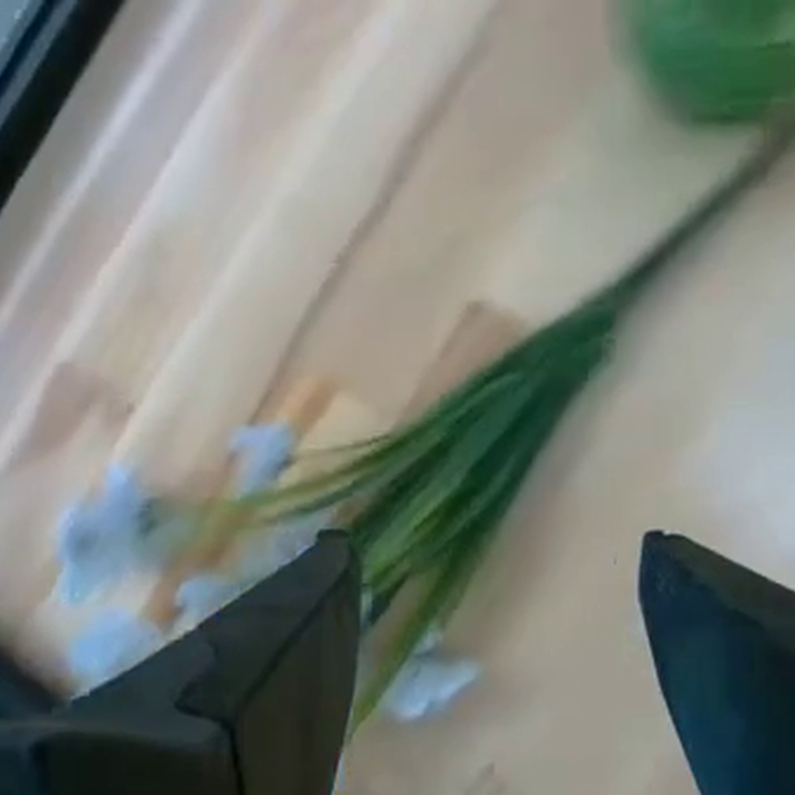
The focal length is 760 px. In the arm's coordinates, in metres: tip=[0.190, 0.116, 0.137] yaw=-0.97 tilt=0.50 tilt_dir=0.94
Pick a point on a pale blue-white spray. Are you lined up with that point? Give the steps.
Pale blue-white spray: at (379, 492)
Where the gripper would land: (549, 541)
Gap right in the picture ≈ -0.058 m
Gap up in the picture ≈ 0.017 m
Picture right, in the arm's axes = (cos(yaw), sin(yaw)) = (cos(-0.97), sin(-0.97)) = (0.565, -0.825)
Picture up, in the arm's axes = (-sin(yaw), cos(yaw)) = (0.825, 0.565)
Move = gap right × picture right + gap up × picture up = -0.058 × (0.565, -0.825) + 0.017 × (0.825, 0.565) = (-0.019, 0.057) m
Target = tip + move = (0.190, 0.116) + (-0.019, 0.057) = (0.171, 0.173) m
Length of the move = √((-0.019)² + 0.057²) = 0.060 m
Lined up (within 0.02 m)? 0.060 ≥ 0.02, so no
